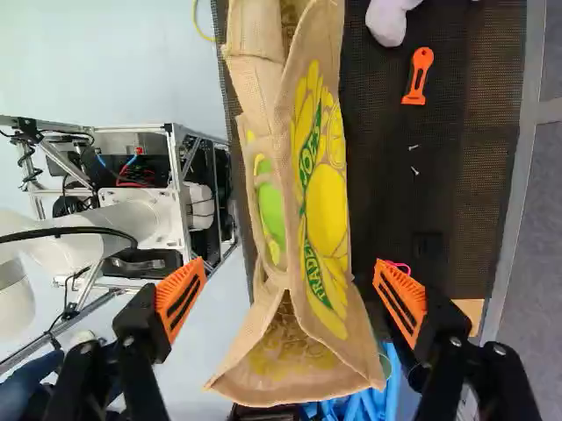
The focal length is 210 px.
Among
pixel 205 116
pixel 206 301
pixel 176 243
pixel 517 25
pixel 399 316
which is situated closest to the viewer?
pixel 399 316

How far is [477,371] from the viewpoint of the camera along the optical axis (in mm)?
100

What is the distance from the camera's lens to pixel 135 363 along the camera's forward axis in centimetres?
9.2

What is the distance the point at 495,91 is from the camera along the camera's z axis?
0.43 meters

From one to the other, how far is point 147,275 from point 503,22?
1178 millimetres

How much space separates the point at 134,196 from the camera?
0.60 metres

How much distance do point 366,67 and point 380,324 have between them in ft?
2.10

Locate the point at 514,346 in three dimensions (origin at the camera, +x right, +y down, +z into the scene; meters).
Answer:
(0.547, 0.313, 0.487)

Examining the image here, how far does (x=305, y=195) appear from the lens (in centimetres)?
29.4

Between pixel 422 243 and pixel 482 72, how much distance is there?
388 millimetres

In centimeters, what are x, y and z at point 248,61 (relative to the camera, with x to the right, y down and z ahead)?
(-4.0, -15.3, 20.2)

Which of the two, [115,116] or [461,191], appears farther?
[115,116]

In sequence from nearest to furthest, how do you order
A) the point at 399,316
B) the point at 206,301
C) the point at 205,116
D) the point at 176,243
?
the point at 399,316 → the point at 176,243 → the point at 205,116 → the point at 206,301

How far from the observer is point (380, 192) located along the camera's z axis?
50.0 cm

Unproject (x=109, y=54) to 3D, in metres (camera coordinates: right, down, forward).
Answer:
(-0.927, -0.843, 1.028)

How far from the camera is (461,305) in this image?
0.55 metres

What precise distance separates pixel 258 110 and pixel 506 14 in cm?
58.8

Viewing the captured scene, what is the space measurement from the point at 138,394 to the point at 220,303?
53.37 inches

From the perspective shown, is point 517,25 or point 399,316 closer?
point 399,316

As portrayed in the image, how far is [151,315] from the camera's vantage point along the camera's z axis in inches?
4.48

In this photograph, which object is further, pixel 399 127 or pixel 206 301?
pixel 206 301

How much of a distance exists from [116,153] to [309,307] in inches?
31.99

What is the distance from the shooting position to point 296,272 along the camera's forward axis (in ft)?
0.75
